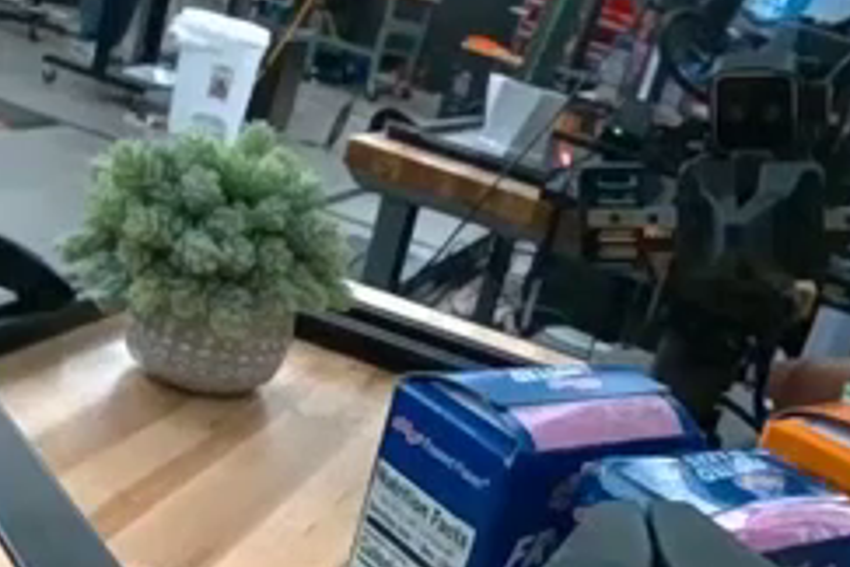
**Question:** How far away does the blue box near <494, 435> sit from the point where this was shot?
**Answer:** Around 25 cm.

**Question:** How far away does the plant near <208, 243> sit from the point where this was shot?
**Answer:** Around 59 cm.

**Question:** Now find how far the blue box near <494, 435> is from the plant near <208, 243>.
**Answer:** Around 39 cm.

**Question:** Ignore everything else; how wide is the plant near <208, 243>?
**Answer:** Around 14 cm.

